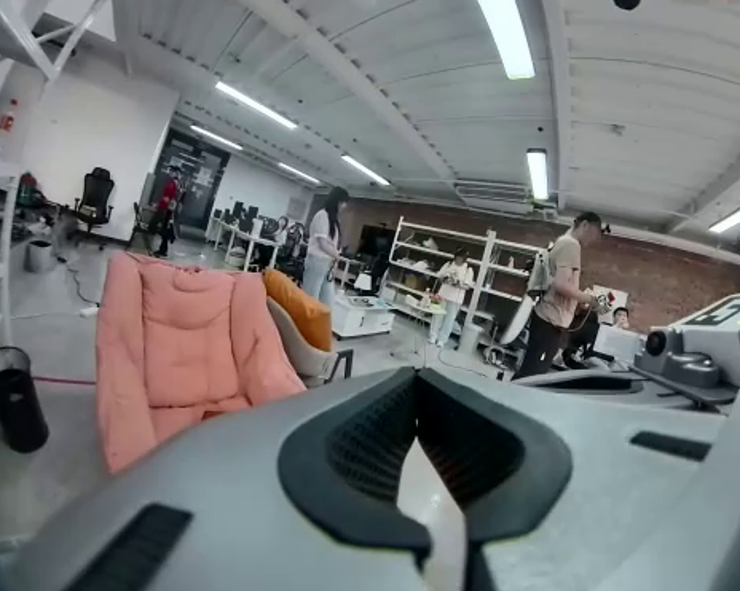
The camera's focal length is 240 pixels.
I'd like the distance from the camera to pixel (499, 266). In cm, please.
358.1 cm
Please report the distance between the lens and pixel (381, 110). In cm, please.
231.7 cm
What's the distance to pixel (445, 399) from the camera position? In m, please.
0.084 m
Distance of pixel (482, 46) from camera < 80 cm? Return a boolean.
False
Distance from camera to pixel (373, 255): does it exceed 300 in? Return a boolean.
False
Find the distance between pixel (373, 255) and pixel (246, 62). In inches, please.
158.5 in
